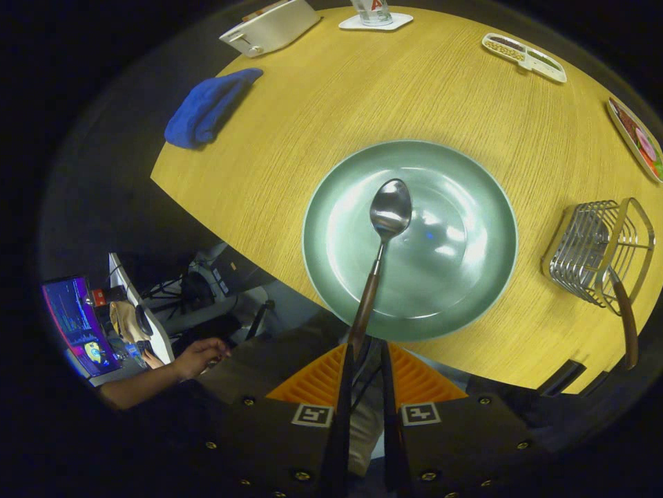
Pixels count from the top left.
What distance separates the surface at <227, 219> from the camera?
12.2 inches

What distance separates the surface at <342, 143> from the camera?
9.2 inches

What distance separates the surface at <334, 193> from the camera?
8.7 inches

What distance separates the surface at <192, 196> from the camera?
13.7 inches

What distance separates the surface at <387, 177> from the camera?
8.3 inches

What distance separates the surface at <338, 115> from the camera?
9.2 inches

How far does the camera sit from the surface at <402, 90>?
7.9 inches

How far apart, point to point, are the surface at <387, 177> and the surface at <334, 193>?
2.2 inches

